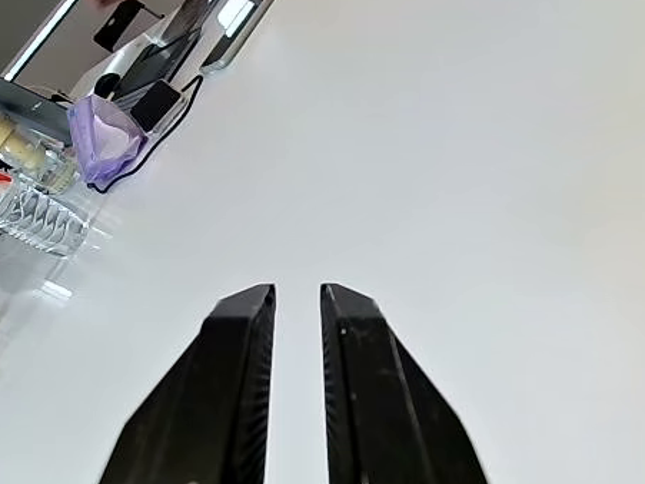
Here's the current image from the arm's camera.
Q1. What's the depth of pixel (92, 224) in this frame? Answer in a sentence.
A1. It's roughly 575 millimetres from the lens.

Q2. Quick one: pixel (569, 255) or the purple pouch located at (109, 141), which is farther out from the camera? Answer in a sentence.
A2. The purple pouch located at (109, 141) is more distant.

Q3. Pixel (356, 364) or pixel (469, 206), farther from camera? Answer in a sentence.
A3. Pixel (469, 206) is farther.

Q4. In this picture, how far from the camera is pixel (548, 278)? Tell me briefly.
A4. About 162 millimetres from the camera.

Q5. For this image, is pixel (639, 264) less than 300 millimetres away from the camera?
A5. Yep.

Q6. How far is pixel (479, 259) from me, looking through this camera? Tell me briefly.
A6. Approximately 184 millimetres.

